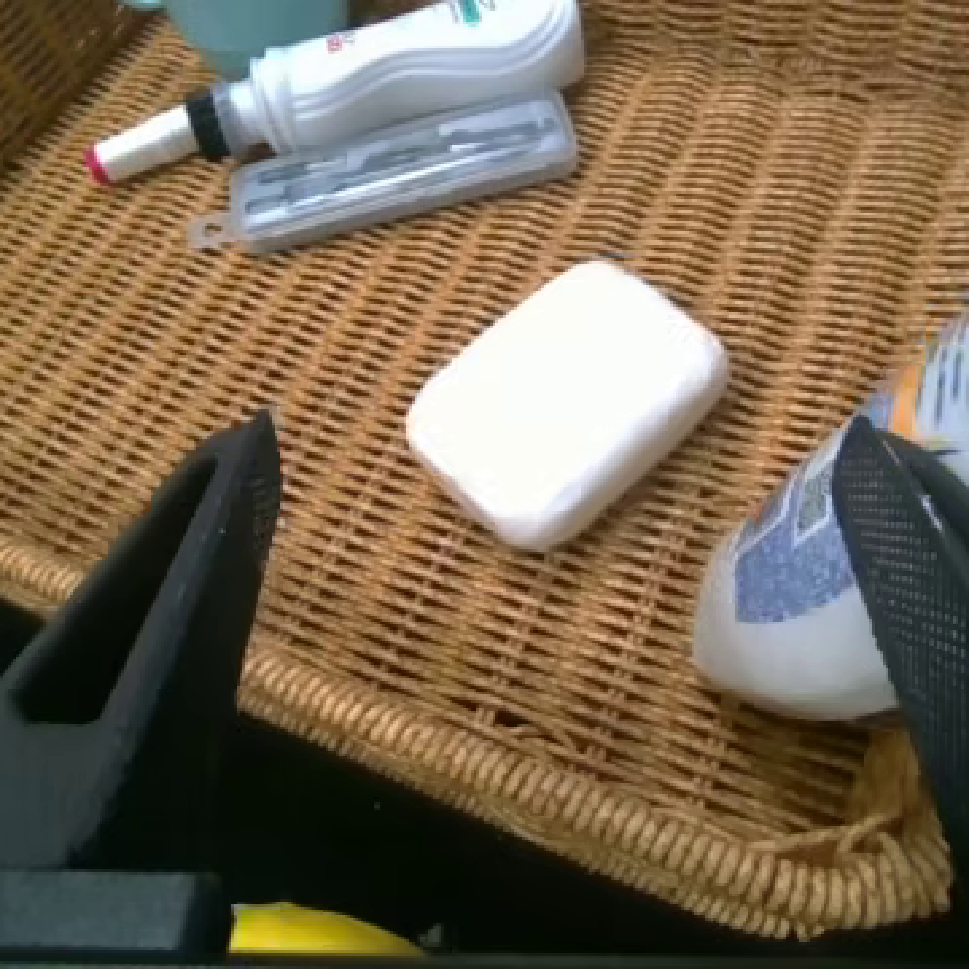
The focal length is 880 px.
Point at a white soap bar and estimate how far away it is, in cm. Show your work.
Position in the image: (577, 391)
Edges: (455, 500), (671, 305)
Size in the image = sqrt((671 - 455)^2 + (500 - 305)^2) = 291 px
Actual size ≈ 8.2 cm
Depth = focal length * actual size / size in the image = 880 * 8.2 / 291 = 24.8 cm
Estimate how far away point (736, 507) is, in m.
0.25
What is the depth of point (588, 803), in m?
0.16
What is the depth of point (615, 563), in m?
0.24
